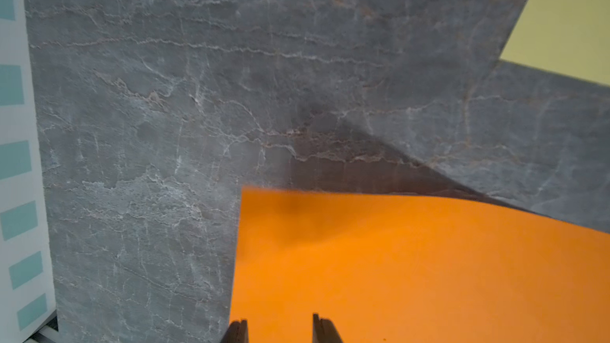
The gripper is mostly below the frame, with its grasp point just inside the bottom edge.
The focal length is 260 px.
Want to know: the orange sheet @ x=482, y=304 or the pale yellow sheet @ x=579, y=34, nearer the gripper tips? Answer in a sentence. Looking at the orange sheet @ x=482, y=304 and the pale yellow sheet @ x=579, y=34, the one closer to the robot's fingers is the orange sheet.
